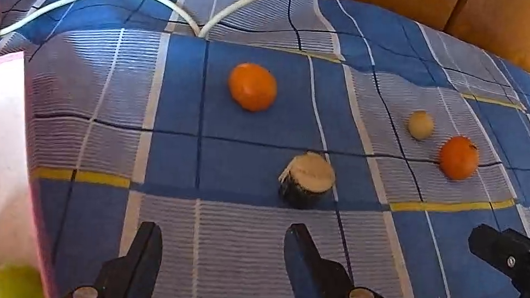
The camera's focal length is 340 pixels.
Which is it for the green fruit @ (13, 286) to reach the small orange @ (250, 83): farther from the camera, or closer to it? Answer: Farther.
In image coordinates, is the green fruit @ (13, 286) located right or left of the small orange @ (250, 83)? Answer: Left.
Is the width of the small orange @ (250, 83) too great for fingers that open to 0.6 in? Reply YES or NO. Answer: YES.
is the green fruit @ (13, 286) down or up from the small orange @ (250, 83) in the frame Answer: Down.
